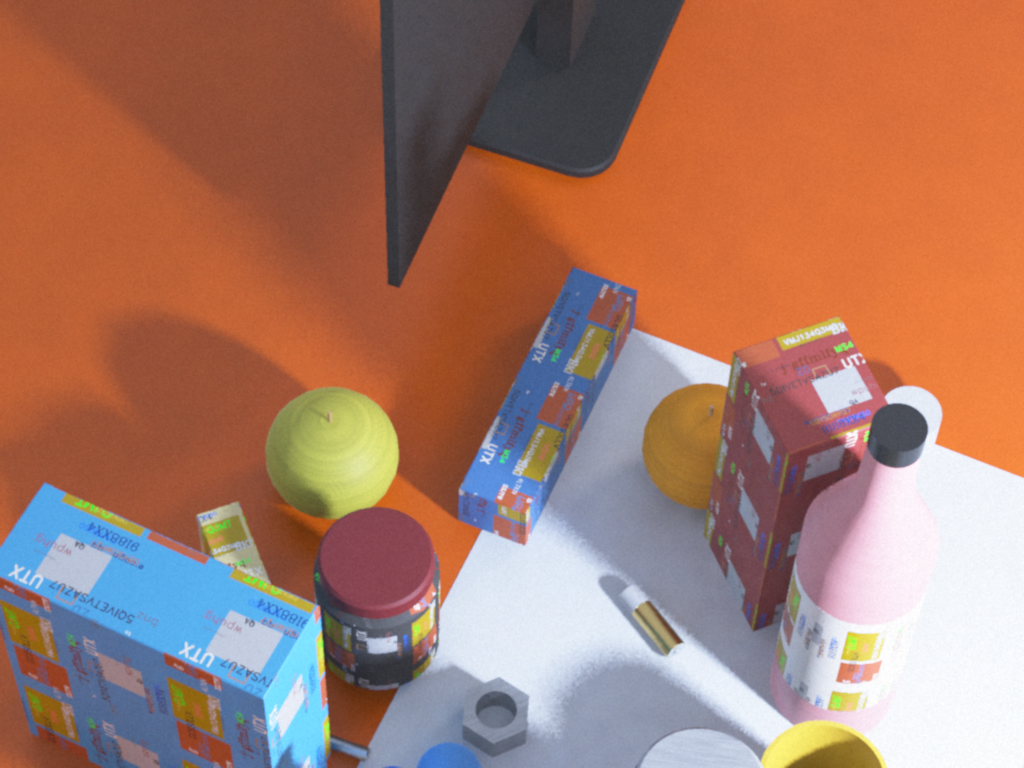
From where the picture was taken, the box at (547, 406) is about 1.77 meters away.
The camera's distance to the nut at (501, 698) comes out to 1.69 meters.
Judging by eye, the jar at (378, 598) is 1.62 meters from the camera.
